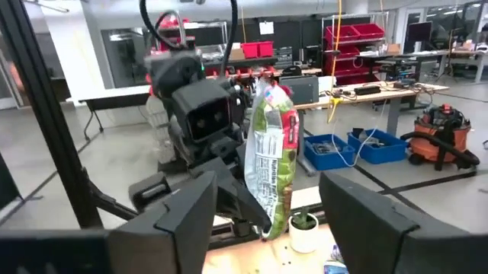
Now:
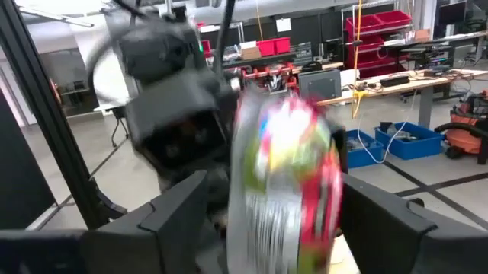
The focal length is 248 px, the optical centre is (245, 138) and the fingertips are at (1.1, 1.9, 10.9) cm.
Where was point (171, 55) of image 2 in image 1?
[183, 71]
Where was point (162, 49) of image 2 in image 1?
[177, 66]
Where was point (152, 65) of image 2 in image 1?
[171, 76]
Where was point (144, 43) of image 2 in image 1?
[166, 61]
